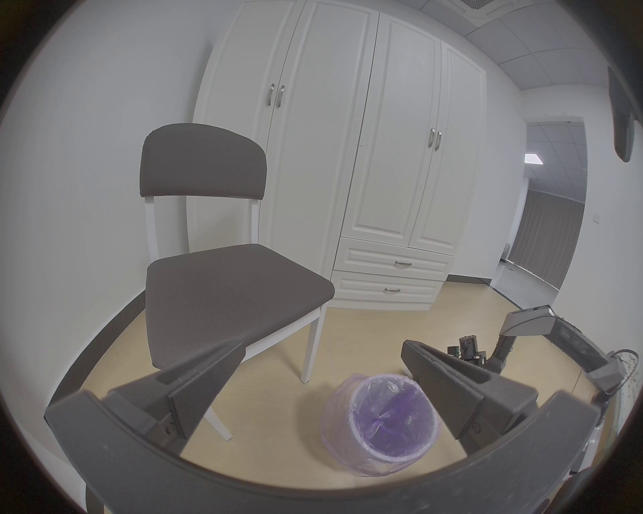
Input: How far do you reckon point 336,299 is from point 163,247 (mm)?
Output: The distance is about 1090 millimeters.
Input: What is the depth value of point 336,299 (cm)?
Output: Estimated at 102.0 centimeters.
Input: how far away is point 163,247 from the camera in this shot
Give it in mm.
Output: Estimated at 811 millimeters.
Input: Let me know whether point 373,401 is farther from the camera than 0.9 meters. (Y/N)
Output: N
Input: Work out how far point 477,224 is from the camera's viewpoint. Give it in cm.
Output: 143.8 centimeters.
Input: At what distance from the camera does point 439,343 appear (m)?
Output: It's 0.825 meters away.
